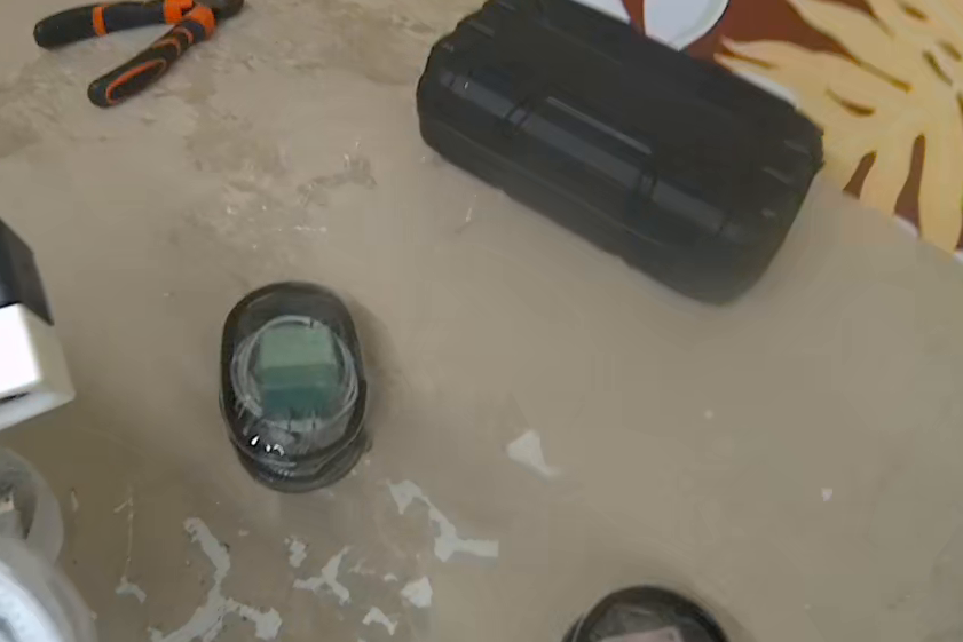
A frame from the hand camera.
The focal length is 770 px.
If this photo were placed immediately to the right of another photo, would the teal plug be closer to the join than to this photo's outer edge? Yes
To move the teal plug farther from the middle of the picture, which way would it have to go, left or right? Left
